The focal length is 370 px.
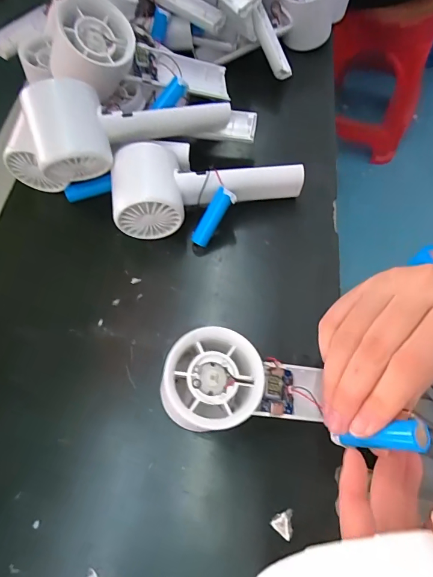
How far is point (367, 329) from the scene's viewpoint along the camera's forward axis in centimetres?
19.6

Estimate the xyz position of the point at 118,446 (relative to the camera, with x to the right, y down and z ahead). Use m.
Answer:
(-0.066, 0.107, 0.254)

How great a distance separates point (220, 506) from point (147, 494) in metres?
0.047

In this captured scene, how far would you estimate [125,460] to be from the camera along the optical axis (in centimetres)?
25.0

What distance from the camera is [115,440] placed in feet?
0.838

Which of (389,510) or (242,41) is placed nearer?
(389,510)

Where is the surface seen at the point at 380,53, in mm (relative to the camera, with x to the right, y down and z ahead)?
(464, -662, 1054)

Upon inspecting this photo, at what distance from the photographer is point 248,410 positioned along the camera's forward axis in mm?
209

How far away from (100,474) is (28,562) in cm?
6.0

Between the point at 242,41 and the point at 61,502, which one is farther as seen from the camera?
the point at 242,41

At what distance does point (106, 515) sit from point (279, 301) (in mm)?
189

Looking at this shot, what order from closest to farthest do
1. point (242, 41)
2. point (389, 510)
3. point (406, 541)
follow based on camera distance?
point (406, 541)
point (389, 510)
point (242, 41)

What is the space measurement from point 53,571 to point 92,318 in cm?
16.2

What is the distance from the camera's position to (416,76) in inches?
45.21

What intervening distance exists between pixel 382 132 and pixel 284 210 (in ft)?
3.705

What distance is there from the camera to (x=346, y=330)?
0.203m

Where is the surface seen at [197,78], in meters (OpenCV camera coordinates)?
(-0.018, -0.199, 0.354)

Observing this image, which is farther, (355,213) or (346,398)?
(355,213)

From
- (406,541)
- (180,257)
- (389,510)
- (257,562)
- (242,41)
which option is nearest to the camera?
(406,541)

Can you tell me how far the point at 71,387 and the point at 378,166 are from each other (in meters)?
1.430

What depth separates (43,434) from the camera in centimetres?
25.9

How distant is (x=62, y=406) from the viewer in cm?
26.6

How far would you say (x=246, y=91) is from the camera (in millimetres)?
425
